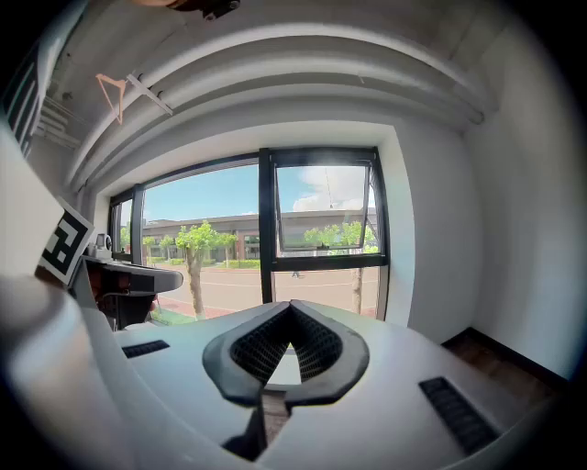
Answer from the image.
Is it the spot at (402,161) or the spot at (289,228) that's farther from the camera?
spot at (289,228)
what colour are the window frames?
the window frames are black.
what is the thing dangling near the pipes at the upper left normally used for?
hanging up clothes
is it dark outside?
no, it's daytime
